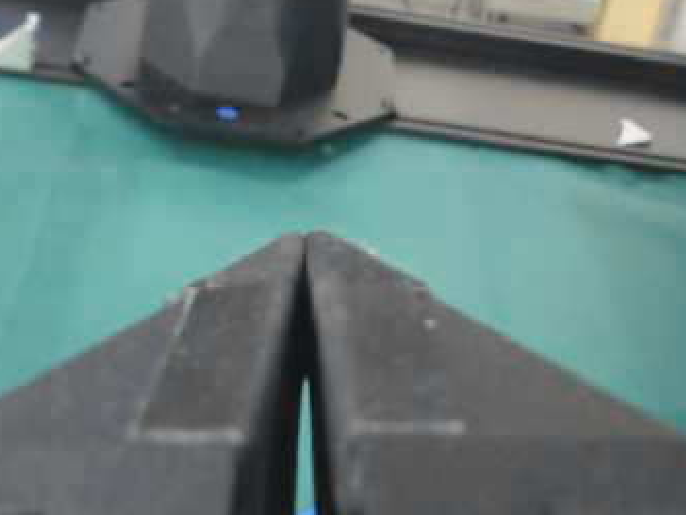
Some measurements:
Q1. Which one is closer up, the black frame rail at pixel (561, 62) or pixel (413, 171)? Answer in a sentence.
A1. Pixel (413, 171) is closer.

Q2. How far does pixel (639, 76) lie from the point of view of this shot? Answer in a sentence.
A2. The camera is 0.972 m from pixel (639, 76).

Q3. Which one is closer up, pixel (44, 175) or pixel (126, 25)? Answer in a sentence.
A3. Pixel (44, 175) is closer.

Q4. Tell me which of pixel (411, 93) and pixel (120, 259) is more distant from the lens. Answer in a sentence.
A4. My answer is pixel (411, 93).

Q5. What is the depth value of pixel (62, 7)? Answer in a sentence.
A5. The camera is 0.929 m from pixel (62, 7).

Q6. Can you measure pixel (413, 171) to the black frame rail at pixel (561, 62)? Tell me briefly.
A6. approx 0.227 m

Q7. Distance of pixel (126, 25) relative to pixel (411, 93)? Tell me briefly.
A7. Around 0.195 m, point to point.

